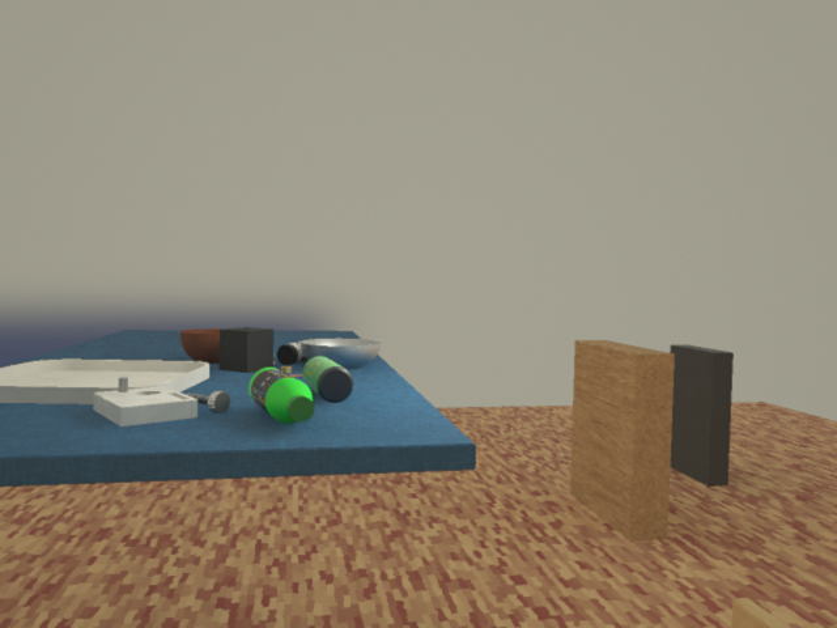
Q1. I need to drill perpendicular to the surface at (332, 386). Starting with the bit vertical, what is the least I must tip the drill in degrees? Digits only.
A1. 90

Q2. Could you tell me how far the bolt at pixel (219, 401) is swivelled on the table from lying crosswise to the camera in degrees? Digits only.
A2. 31

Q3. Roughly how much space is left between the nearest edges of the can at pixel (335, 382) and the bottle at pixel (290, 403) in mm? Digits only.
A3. 41

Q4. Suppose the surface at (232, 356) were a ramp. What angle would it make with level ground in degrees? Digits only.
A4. 90

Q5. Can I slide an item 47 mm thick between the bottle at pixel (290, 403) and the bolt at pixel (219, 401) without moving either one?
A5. no

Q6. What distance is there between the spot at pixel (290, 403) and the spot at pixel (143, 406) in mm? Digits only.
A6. 189

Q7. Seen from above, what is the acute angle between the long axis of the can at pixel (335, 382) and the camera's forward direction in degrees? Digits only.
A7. 19

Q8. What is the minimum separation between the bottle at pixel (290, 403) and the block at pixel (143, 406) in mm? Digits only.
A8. 71

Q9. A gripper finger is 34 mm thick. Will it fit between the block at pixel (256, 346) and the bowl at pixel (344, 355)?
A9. yes

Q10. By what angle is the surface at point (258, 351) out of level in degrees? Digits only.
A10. 90

